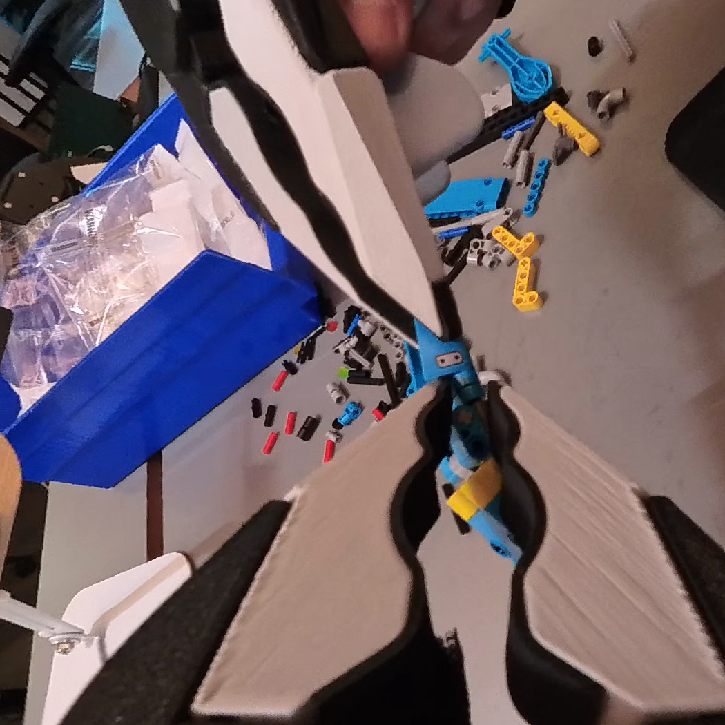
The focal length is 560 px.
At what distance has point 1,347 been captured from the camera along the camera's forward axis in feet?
1.301

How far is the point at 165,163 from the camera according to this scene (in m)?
0.525

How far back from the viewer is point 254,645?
7.0 centimetres

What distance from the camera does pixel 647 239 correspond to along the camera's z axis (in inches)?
11.03

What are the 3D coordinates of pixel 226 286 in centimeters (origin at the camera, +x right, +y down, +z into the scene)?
(-7.7, -4.2, 38.7)

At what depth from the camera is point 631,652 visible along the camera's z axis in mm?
59

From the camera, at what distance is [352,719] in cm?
6.2

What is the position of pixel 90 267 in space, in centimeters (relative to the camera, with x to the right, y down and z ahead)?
(-19.2, -6.2, 48.7)

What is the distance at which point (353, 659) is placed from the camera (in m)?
0.065

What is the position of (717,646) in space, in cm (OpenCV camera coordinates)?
(4.4, 3.6, 5.7)

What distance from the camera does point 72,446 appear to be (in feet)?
1.574

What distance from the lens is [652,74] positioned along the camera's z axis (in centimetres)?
32.6
